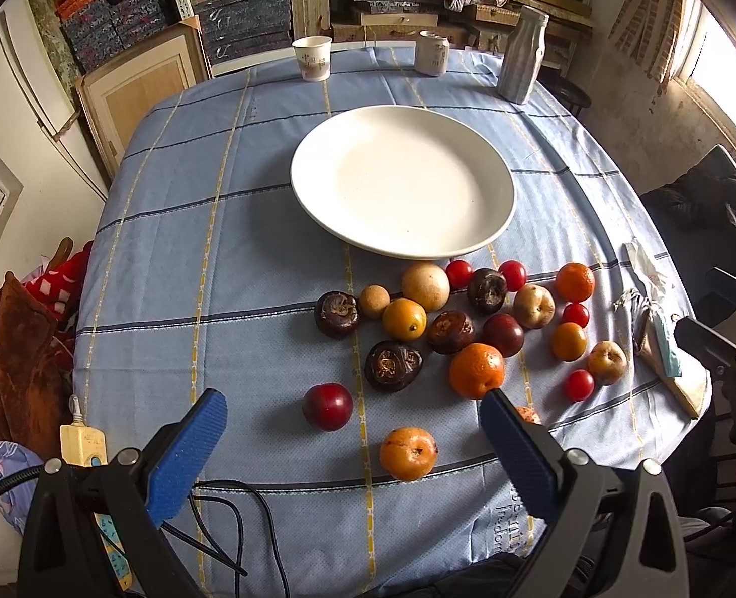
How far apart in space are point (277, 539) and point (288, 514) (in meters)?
0.028

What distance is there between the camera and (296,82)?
1.563ft

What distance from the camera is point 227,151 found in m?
0.384

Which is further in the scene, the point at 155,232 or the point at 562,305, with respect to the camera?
the point at 155,232

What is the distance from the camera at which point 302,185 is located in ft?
1.009

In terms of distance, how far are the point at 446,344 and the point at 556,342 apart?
0.384 feet

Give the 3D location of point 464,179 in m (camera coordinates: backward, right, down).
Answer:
(-0.350, 0.121, -0.148)

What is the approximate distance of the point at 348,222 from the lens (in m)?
0.312

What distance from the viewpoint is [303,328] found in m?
0.278

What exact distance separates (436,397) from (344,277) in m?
0.142

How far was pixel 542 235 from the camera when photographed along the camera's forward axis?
328 millimetres

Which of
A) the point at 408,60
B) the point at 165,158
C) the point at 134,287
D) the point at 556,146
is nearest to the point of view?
the point at 134,287

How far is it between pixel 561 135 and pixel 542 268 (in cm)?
32.7

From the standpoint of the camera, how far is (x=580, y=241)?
0.326 m

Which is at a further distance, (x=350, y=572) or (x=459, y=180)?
(x=459, y=180)

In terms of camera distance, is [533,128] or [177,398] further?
[533,128]

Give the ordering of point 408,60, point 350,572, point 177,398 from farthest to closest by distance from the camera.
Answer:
1. point 408,60
2. point 177,398
3. point 350,572

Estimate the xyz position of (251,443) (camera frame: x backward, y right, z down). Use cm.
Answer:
(-23.3, -10.0, 12.6)

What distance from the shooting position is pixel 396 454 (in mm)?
203

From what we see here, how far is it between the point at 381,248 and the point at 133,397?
292 millimetres

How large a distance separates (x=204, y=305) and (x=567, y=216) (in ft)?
1.499

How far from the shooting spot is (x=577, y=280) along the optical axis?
10.39 inches

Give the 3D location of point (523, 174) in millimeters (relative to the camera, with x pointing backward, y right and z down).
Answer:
(-372, 221, -177)
